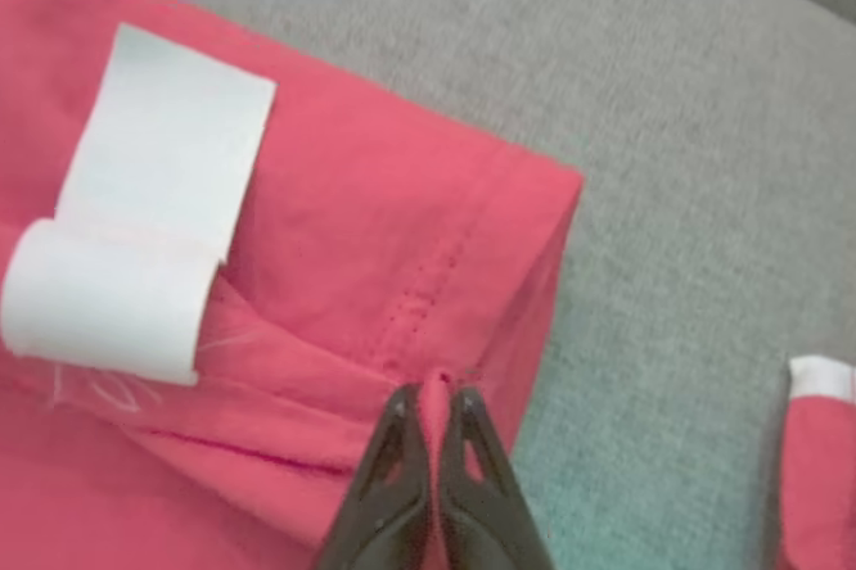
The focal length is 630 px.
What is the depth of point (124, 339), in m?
0.091
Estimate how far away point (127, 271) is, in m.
0.092
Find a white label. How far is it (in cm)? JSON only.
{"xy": [142, 213], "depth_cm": 10.1}
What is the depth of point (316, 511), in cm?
9.8
